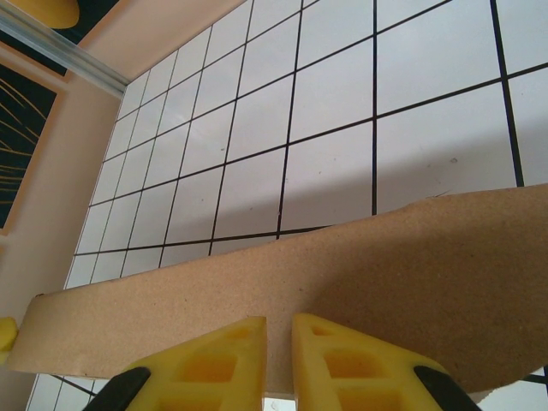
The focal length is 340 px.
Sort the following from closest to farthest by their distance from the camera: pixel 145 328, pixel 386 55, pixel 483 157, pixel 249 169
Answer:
1. pixel 145 328
2. pixel 483 157
3. pixel 386 55
4. pixel 249 169

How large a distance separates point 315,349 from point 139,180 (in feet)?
1.849

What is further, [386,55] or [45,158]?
[45,158]

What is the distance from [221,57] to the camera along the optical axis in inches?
20.90

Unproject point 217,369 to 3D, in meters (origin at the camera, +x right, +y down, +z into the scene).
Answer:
(-0.012, 0.034, 0.072)

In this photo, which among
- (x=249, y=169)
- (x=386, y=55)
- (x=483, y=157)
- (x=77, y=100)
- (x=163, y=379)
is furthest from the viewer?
(x=77, y=100)

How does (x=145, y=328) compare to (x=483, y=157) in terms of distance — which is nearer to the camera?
(x=145, y=328)

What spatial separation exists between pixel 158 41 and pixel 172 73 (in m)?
0.121

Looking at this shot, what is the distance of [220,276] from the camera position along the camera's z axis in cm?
12.0

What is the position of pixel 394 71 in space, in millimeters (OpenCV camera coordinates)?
(111, -127, 310)

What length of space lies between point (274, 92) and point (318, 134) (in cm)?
10.7

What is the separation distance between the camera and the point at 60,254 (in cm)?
66.7

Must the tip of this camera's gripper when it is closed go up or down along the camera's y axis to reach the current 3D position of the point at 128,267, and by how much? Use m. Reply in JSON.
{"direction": "down", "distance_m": 0.053}

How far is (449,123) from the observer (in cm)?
26.0

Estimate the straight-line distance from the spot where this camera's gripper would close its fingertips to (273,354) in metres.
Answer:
0.009

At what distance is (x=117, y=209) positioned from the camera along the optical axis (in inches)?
23.29

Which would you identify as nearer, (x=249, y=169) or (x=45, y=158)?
(x=249, y=169)

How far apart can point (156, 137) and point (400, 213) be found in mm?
566

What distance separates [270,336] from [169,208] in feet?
1.349

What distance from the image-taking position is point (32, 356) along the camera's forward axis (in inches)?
8.14

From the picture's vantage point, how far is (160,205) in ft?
1.643

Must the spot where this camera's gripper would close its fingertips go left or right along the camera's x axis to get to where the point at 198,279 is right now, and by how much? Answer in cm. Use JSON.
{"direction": "left", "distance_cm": 3.1}

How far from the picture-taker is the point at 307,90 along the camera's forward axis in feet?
1.237

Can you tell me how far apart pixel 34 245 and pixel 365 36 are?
672 mm

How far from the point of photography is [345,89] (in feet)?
1.121

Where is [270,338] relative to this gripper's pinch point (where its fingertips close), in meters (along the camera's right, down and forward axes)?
(-0.003, 0.004, 0.007)

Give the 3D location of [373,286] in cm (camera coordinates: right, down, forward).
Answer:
(2.6, 2.0, 8.6)
